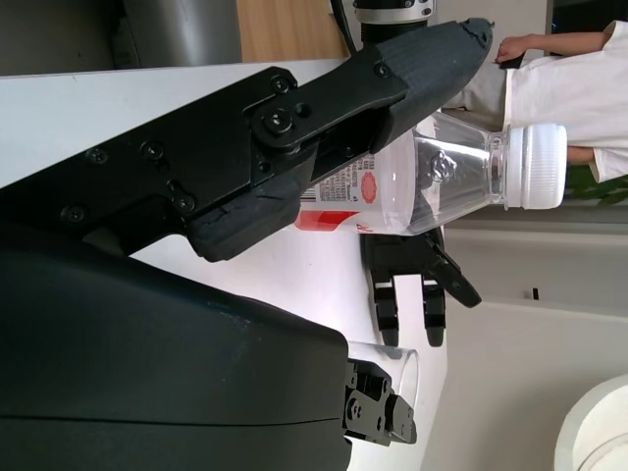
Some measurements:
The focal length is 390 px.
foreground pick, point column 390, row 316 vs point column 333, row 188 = Point column 333, row 188
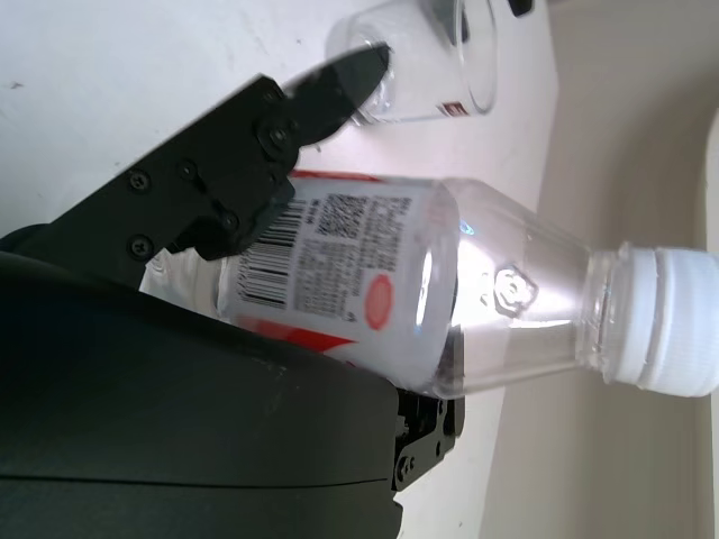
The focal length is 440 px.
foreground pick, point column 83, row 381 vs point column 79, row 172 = Point column 83, row 381
